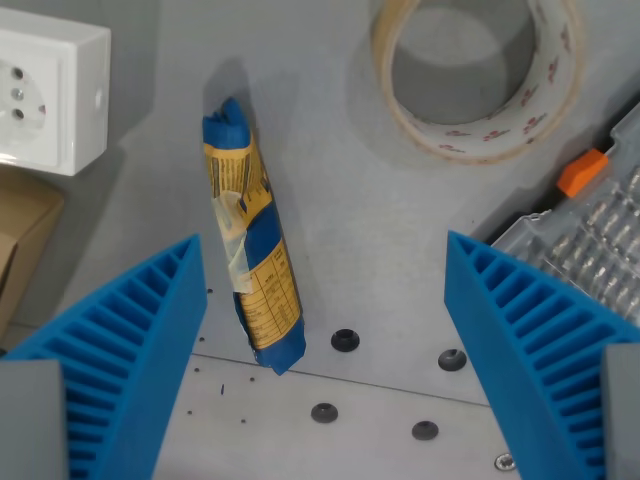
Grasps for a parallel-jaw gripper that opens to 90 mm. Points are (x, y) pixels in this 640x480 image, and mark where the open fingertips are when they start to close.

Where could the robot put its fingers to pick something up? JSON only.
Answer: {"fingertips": [[215, 244], [300, 229]]}

